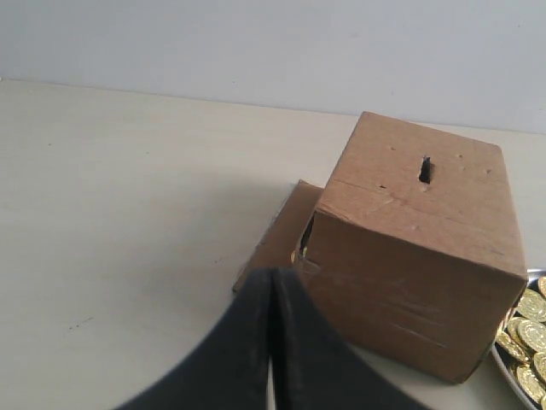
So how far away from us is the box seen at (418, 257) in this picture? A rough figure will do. The depth is 26 centimeters.
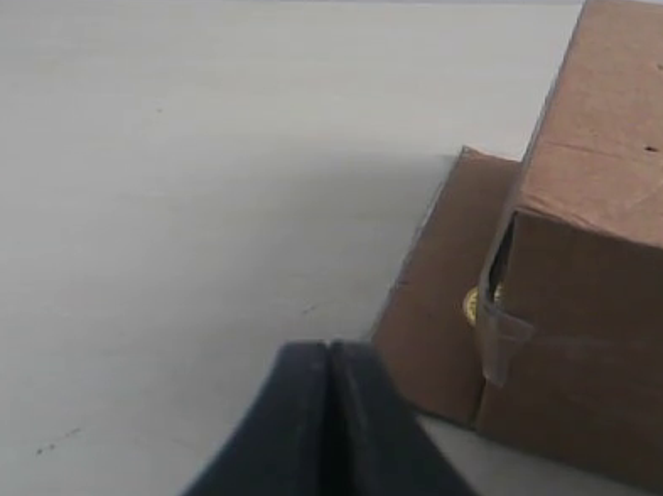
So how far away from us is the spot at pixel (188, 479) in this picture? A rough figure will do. The depth is 32 centimeters.
